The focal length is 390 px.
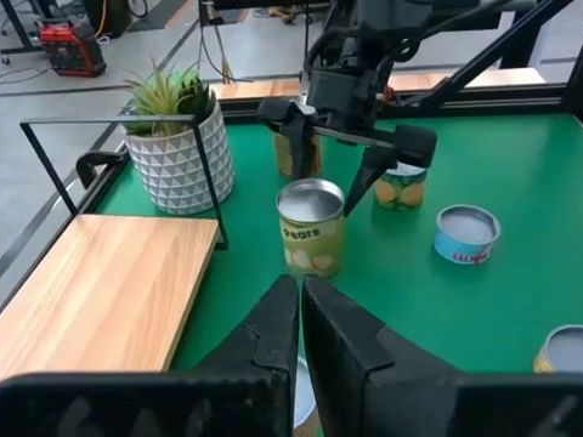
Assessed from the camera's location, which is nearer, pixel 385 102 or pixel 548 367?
pixel 548 367

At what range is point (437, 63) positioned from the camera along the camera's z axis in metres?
2.640

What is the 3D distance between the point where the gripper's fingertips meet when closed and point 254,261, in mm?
367

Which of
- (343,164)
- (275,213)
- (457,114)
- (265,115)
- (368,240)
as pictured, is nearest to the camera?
(265,115)

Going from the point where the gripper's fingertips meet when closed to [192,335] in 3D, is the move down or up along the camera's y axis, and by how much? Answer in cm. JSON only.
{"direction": "down", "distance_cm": 10.2}

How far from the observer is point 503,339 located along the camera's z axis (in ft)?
1.235

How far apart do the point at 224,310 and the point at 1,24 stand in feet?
19.032

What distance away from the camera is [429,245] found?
1.545ft

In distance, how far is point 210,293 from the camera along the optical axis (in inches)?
17.36

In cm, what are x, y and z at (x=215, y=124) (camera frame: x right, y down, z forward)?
(-9.8, -12.1, 50.1)

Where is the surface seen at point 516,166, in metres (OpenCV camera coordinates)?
(0.312, -0.072, 0.569)

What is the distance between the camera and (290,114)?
0.425 meters

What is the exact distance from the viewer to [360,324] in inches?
2.95

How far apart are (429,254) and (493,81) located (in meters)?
0.458

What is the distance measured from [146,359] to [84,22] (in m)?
3.865

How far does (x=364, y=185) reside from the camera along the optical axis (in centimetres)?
40.4

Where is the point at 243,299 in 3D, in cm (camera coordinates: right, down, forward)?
(-5.4, 8.9, 43.2)

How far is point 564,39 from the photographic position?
2782mm

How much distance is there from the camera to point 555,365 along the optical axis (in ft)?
1.072

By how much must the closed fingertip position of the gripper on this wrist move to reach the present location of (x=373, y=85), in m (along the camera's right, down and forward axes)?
(0.075, -0.146, 0.271)

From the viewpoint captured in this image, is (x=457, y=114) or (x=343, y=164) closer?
(x=343, y=164)

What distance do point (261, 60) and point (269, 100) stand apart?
3.139 metres

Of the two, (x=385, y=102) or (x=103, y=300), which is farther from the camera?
(x=385, y=102)

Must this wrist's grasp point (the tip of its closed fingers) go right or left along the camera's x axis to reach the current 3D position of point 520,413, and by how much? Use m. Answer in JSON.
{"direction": "right", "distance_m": 0.019}

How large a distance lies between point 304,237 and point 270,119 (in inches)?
5.47

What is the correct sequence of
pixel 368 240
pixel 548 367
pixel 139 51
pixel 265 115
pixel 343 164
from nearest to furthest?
pixel 548 367
pixel 265 115
pixel 368 240
pixel 343 164
pixel 139 51

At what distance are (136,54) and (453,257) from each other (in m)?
3.907
